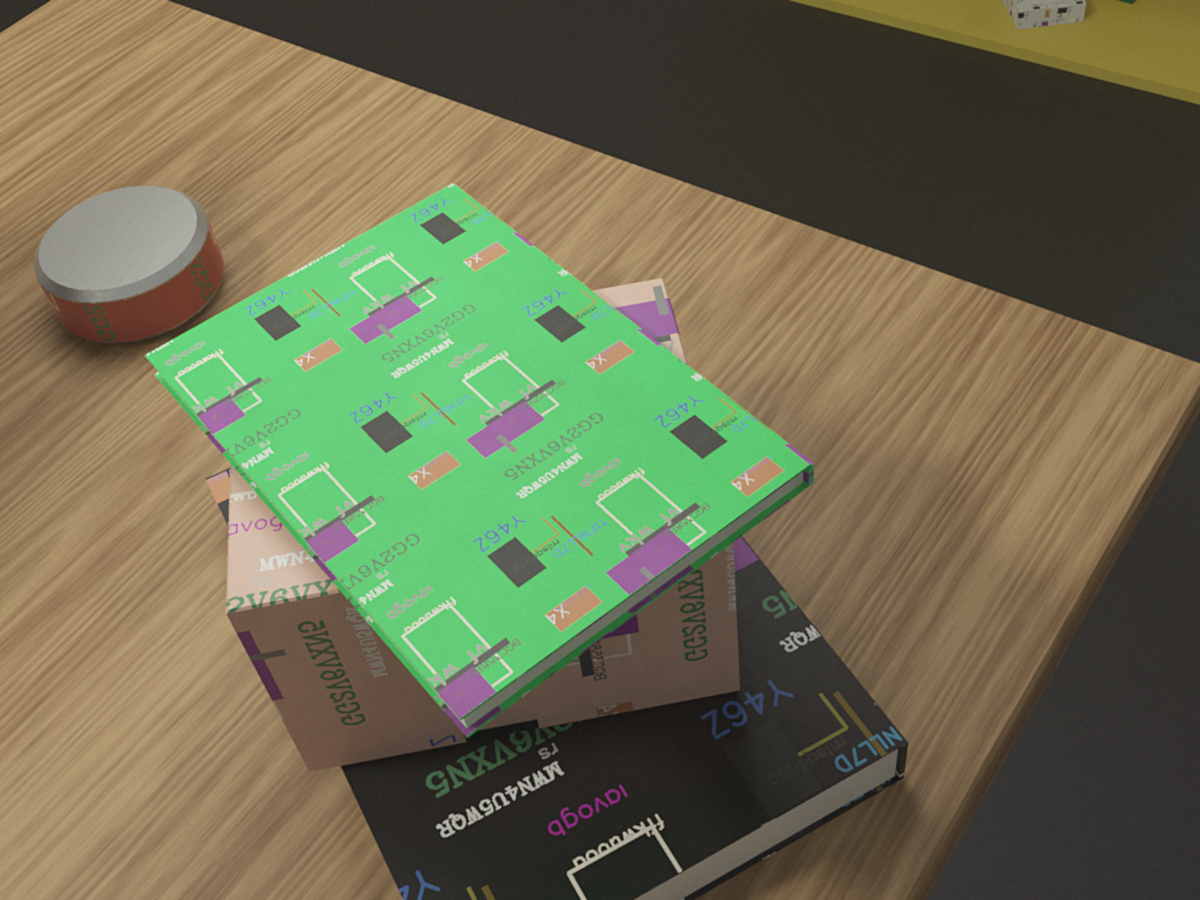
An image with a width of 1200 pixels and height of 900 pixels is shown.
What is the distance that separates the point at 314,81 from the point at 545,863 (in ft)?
1.708

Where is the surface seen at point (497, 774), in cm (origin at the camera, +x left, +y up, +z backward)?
(3.5, -11.0, -47.5)

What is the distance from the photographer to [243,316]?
479mm

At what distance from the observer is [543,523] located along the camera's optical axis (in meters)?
0.406

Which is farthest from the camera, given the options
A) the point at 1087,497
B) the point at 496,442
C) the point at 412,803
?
the point at 1087,497

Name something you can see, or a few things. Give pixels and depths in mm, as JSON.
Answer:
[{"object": "book", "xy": [476, 447], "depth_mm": 428}]

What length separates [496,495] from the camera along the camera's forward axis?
1.361ft

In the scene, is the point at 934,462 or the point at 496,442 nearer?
the point at 496,442

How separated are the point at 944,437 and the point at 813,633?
0.132m

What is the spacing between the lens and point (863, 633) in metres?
0.527

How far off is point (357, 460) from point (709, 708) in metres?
0.152

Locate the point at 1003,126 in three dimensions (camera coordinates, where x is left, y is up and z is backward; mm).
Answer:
(-485, 389, -1679)

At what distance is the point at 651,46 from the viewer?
186.6 cm

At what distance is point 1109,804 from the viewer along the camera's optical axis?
1.104 meters

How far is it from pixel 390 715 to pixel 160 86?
1.661ft

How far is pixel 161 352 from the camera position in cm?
47.1

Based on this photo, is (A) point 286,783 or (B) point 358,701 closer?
(B) point 358,701

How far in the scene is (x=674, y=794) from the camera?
0.463 m
